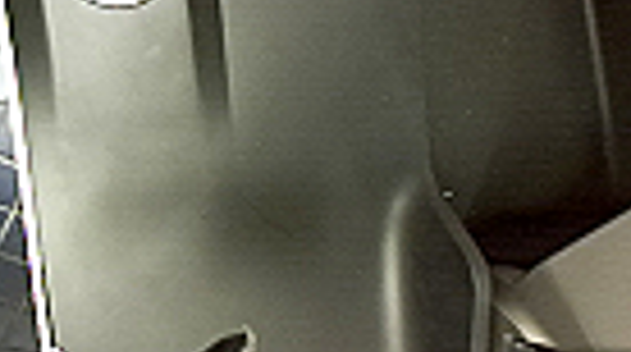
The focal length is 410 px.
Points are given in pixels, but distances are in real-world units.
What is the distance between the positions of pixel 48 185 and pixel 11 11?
0.267 ft

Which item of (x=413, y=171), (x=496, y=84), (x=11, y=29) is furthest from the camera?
(x=496, y=84)

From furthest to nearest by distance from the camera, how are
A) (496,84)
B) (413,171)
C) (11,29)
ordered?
1. (496,84)
2. (413,171)
3. (11,29)

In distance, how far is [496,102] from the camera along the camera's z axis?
320 mm

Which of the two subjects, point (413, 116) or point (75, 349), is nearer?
point (75, 349)

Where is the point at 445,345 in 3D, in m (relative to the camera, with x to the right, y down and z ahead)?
(0.076, 0.099, 0.239)

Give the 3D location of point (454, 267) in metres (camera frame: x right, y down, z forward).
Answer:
(0.078, 0.051, 0.231)

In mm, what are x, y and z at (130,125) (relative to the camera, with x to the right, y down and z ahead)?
(-94, -25, 205)

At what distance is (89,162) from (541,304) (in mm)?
241

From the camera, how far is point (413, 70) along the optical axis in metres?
0.256

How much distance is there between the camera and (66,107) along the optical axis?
194 millimetres

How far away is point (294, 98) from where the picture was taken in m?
0.234

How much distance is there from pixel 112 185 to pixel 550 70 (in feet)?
1.090

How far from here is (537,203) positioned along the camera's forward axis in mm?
333

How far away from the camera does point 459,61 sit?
30.9cm

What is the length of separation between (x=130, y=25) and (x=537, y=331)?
25.7 centimetres

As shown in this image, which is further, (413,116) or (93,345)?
(413,116)

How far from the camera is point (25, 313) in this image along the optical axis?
0.465 meters

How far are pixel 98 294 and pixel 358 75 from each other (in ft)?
0.613

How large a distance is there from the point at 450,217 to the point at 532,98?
15.2 cm

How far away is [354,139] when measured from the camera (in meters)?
0.246

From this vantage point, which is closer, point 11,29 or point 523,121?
point 11,29

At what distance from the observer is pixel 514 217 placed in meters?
0.326
